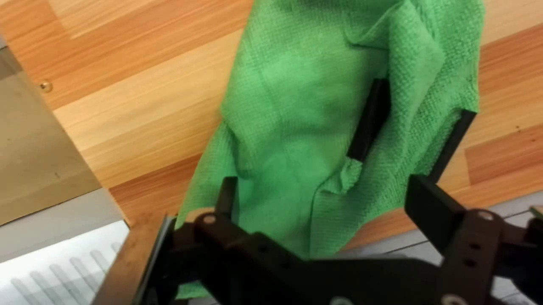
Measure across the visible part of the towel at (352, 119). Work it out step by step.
True span ≈ 13.7 cm
Endpoints: (227, 88), (444, 142)
Span in the image = √((444 − 227)² + (142 − 88)²) = 224 px
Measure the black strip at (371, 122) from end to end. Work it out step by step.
True span ≈ 4.9 cm
Endpoints: (358, 160), (387, 79)
Span in the image = √((387 − 358)² + (160 − 79)²) = 86 px
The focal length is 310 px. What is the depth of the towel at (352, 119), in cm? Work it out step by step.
Distance = focal length × true span / span in the image = 310 × 13.7 / 224 = 19.0 cm
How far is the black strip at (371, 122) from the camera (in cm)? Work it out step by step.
Distance = focal length × true span / span in the image = 310 × 4.9 / 86 = 17.7 cm
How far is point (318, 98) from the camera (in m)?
0.184
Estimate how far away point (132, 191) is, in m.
0.215
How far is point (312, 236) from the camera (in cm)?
20.8
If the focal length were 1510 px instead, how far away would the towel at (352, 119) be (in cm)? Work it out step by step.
Distance = focal length × true span / span in the image = 1510 × 13.7 / 224 = 92.4 cm
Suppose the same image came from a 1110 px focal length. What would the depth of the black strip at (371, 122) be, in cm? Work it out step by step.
Distance = focal length × true span / span in the image = 1110 × 4.9 / 86 = 63.2 cm
